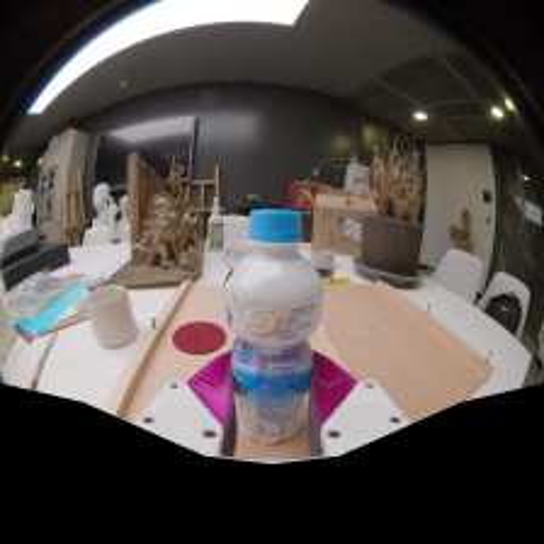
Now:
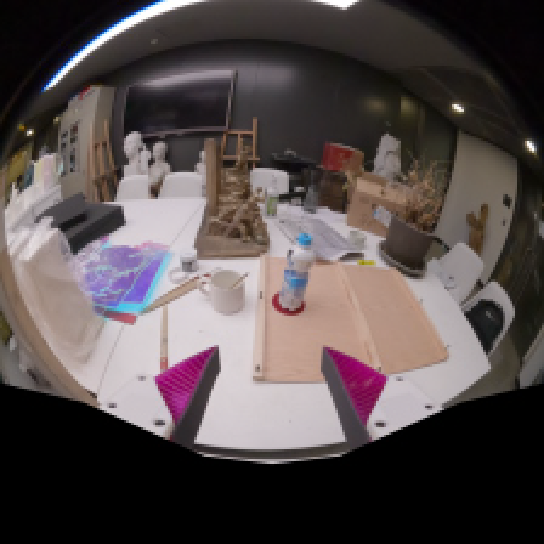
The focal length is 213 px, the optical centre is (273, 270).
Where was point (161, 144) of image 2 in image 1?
[127, 197]
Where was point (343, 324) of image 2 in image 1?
hidden
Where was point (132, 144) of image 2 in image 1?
[100, 196]
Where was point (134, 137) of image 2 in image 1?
[102, 188]
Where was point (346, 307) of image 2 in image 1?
hidden
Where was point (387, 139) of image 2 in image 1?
[353, 167]
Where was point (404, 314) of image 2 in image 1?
[407, 333]
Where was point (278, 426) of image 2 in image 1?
out of view
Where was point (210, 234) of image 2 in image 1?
[133, 265]
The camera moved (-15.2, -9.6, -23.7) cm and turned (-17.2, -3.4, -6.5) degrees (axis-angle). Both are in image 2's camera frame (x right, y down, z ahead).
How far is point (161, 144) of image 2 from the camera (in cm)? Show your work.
Same point in image 1: (127, 197)
Lens distortion: too large to triangulate
Estimated depth ≈ 193.5 cm
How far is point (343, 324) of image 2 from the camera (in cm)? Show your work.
Same point in image 1: hidden, so can't triangulate
Estimated depth ≈ 54.8 cm
